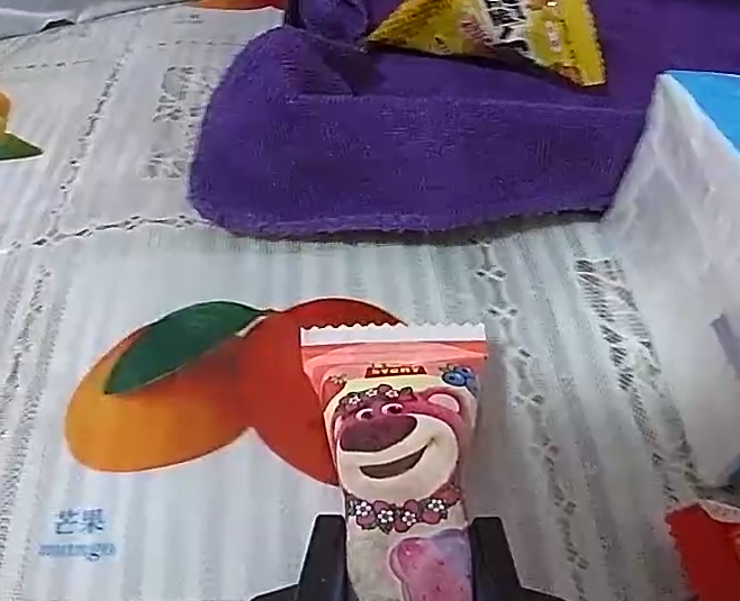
**Depth of the spot at [705, 266] from the viewer, in mm?**
135 millimeters from the camera.

**How far away does the spot at [81, 58] sit from the point where this was shot, in mm?**
272 millimeters.

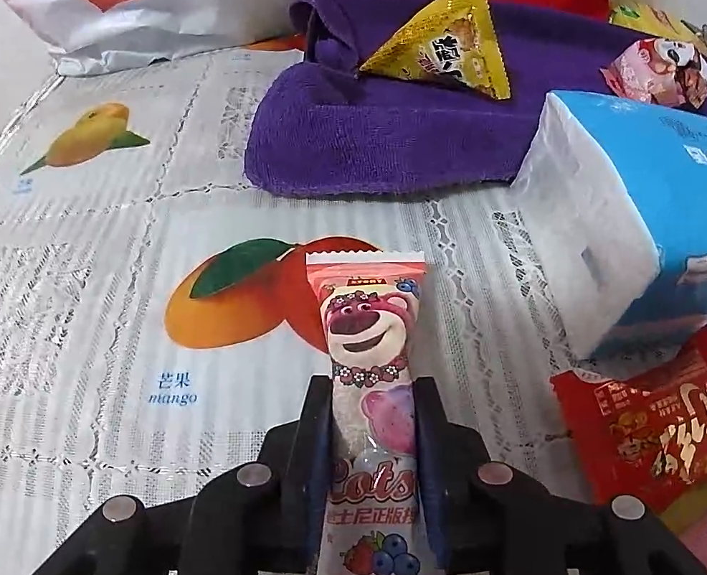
**Depth of the spot at [351, 211] from the viewer, in mm?**
177 millimeters from the camera.

**How far away does the spot at [512, 356] sit from the point where this was shot, in mm?**
135 millimeters.

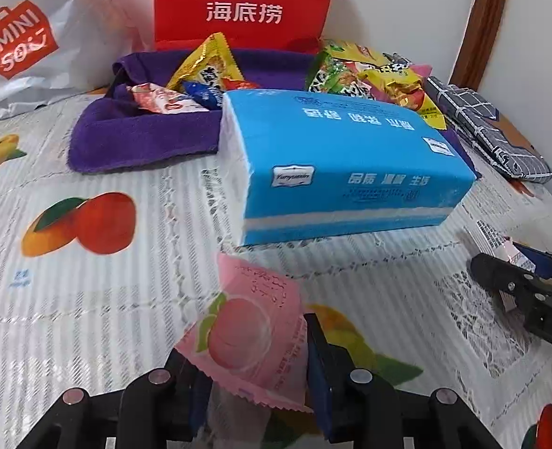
**Depth of the spot at [151, 307] from the viewer, in mm?**
124 millimeters from the camera.

**How far away does the spot at [300, 265] sit from the point where this was shot, in mm?**
155 millimeters.

